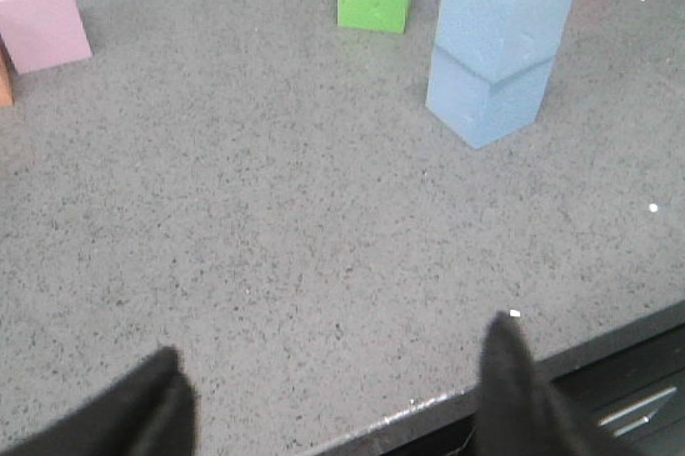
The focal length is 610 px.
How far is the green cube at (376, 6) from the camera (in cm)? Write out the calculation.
True span ~ 6.1 cm
Endpoints: (338, 4), (407, 9)
Span in the image = sqrt((407 - 338)**2 + (9 - 4)**2) = 69 px
Depth = focal length * true span / span in the image = 610 * 6.1 / 69 = 53.9 cm
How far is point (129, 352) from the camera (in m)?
0.34
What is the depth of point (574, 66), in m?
0.52
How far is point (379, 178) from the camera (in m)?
0.43
